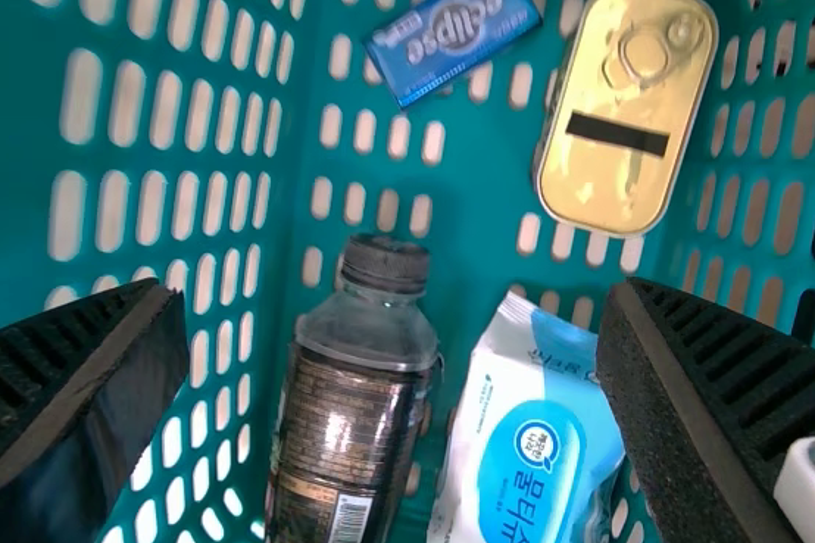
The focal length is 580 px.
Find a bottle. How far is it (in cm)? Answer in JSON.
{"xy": [365, 349], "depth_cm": 24.4}
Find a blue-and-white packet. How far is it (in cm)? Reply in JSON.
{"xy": [536, 455], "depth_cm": 25.1}
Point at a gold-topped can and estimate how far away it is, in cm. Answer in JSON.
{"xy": [630, 84], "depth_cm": 23.5}
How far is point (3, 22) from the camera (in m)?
0.130
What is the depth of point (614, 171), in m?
0.240
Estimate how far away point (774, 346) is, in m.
0.089
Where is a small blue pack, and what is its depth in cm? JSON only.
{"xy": [483, 11], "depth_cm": 25.8}
